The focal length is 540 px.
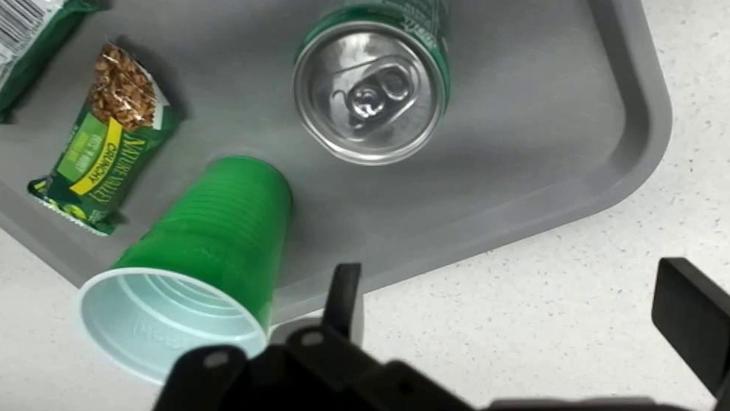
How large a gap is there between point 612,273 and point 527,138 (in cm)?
12.8

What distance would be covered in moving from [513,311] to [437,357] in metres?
0.08

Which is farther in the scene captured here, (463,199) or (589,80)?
(463,199)

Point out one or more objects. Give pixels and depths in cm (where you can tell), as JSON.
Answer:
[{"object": "green can", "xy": [372, 93], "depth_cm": 18.9}, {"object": "yellow band", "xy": [111, 139]}, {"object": "barcode", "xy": [1, 36], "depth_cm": 28.9}, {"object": "green cup", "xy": [216, 228], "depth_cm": 27.4}]

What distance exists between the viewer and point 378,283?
0.38 metres

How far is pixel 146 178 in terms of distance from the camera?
365mm

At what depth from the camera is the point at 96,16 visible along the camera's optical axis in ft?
0.99

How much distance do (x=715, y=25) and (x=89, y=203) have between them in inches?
14.40

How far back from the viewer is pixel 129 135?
31.6 centimetres

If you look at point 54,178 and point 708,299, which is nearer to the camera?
point 708,299

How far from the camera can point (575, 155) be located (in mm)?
311

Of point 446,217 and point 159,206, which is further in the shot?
point 159,206

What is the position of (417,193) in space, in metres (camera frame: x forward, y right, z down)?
(0.344, 0.034, -0.007)

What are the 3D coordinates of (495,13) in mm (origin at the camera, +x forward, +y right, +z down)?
(270, 66, -96)

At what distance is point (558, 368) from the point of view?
0.43 metres

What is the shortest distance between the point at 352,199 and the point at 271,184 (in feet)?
0.17

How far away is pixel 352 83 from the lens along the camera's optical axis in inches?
7.41

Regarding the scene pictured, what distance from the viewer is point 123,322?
0.966ft
